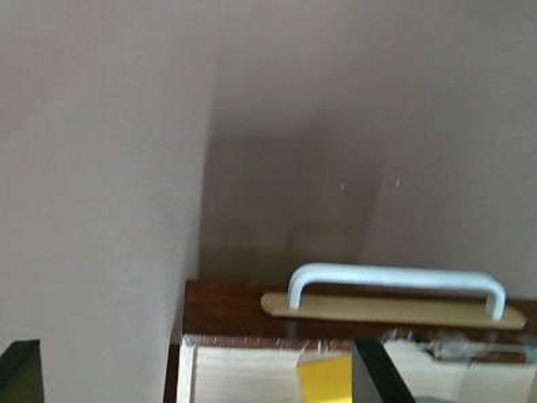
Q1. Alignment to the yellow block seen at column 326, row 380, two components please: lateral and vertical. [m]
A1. right by 0.09 m, then down by 0.15 m

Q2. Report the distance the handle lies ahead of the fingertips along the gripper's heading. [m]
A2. roughly 0.22 m

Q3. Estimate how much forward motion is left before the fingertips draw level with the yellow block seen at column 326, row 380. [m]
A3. roughly 0.24 m

